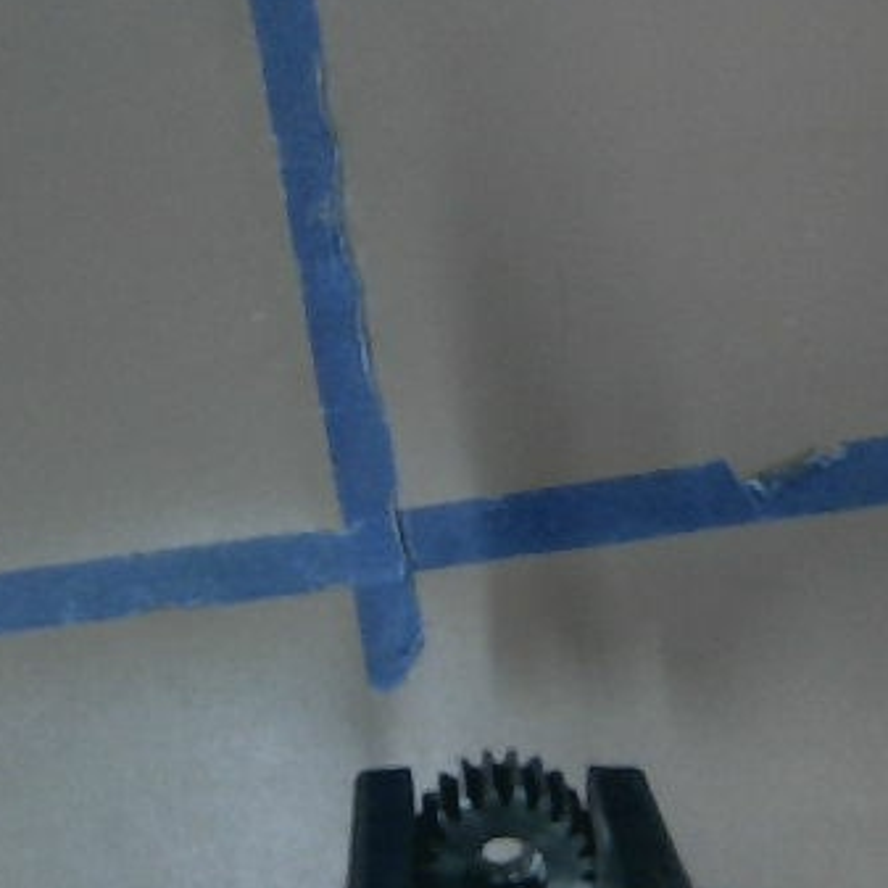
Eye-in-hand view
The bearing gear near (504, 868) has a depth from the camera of 14.2 cm.
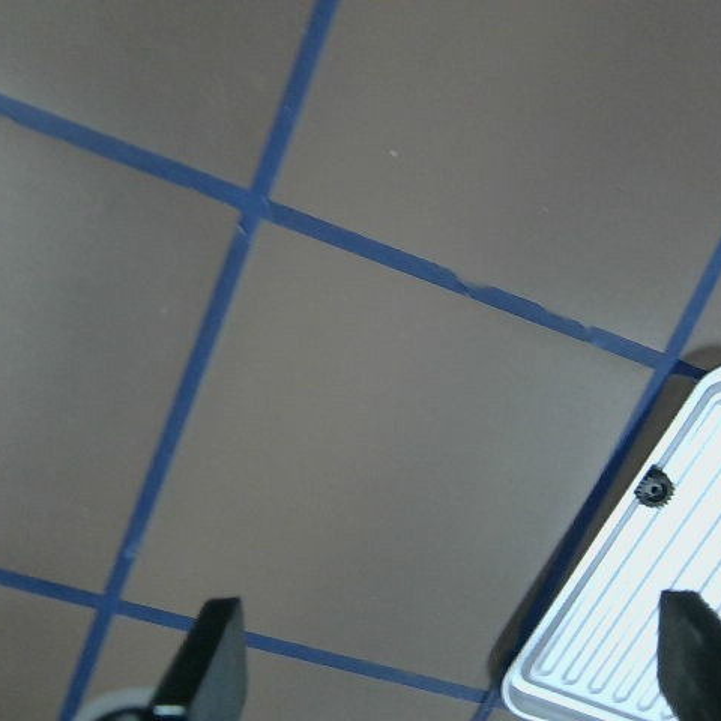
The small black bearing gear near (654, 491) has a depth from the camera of 39.0 cm.
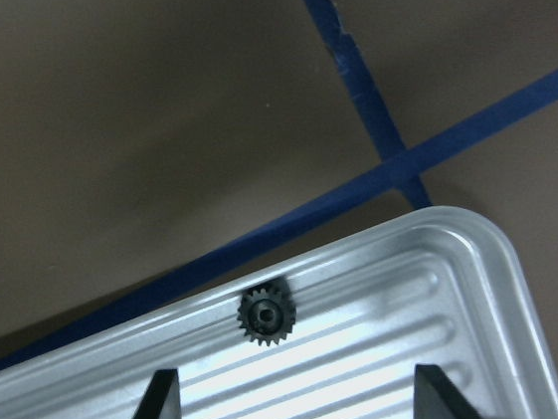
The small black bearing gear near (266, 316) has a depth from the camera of 17.1 cm.
